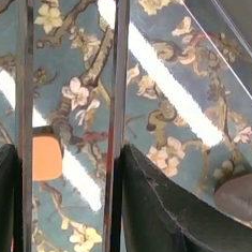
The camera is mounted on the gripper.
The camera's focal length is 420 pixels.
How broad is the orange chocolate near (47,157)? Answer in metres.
0.018
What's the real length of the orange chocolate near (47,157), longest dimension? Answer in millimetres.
32
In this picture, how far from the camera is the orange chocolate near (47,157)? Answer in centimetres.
24.6
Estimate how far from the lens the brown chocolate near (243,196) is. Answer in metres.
0.239
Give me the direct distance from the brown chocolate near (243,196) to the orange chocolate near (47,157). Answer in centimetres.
11.4
